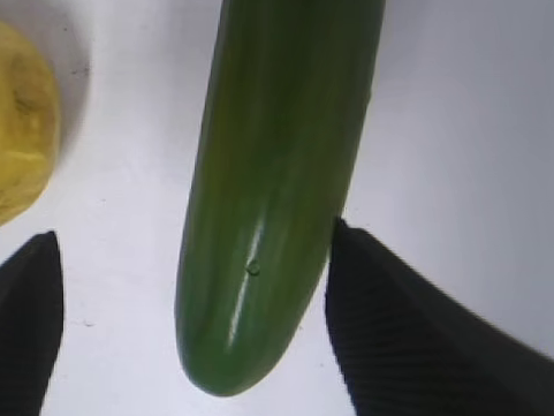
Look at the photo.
> In gripper-forward terms, how far away is the cucumber at pixel x=285, y=136 from the tips? Use cm. Tell me briefly.
About 4.4 cm, forward only.
> How far do I need to slide sideways to line up with the cucumber at pixel x=285, y=136? Use cm. Tell me briefly.
That's 2.6 cm right.
> Where is the cucumber at pixel x=285, y=136 vertically relative to where my hand is pointing, in the wrist camera image? Use cm. Tell me briefly.
1.1 cm up in the wrist view.
